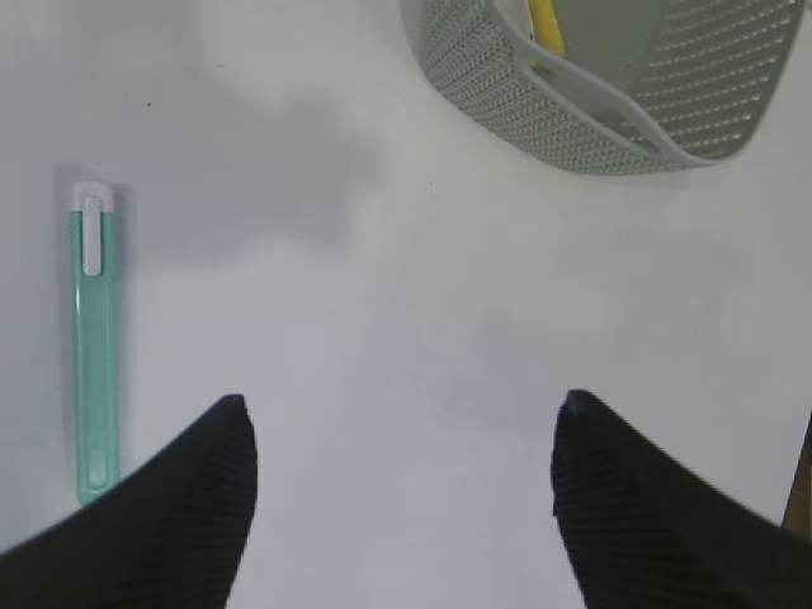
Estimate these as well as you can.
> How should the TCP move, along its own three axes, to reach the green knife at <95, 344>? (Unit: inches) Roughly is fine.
left 5, down 2, forward 4
